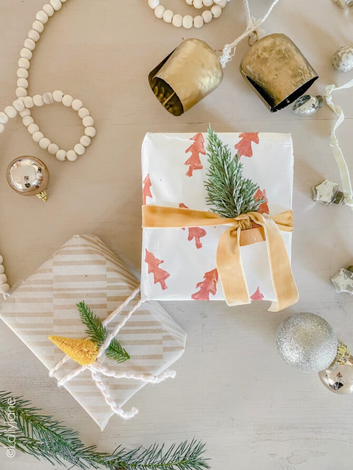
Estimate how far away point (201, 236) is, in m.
0.656
